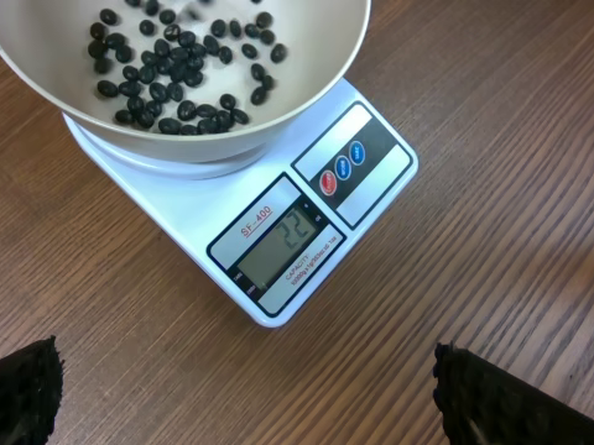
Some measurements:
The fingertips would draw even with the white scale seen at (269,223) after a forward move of 14.1 cm.
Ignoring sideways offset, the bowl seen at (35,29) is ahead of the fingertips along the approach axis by 13.9 cm.
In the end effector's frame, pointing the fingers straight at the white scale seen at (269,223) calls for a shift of 0.7 cm to the right and 3.1 cm down.
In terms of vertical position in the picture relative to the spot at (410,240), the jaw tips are further down.
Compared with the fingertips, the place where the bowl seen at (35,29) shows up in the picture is higher.
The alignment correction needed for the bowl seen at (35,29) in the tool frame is 10.5 cm to the left and 7.2 cm up.
